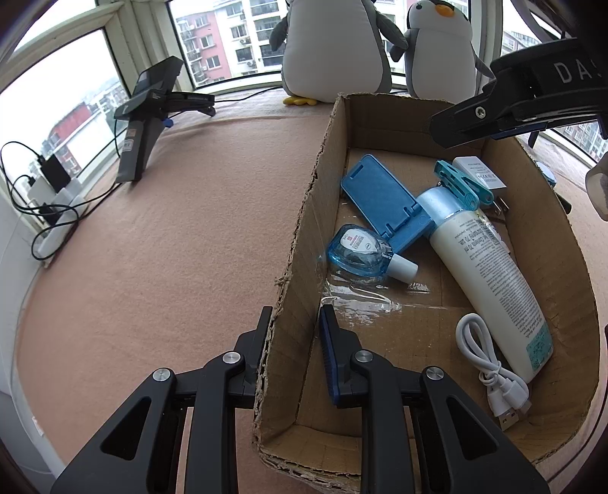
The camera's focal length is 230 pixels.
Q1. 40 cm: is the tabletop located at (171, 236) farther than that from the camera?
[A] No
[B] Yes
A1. A

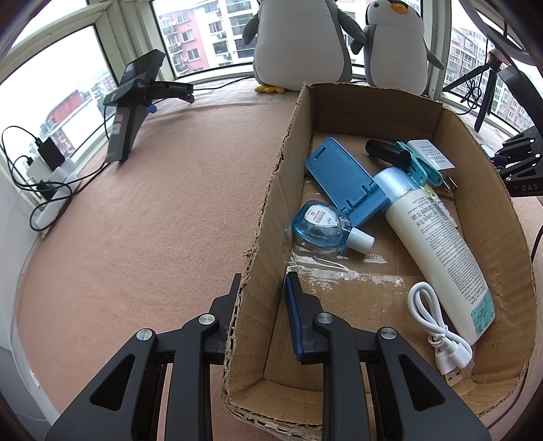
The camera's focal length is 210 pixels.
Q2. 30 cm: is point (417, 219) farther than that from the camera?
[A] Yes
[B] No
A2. B

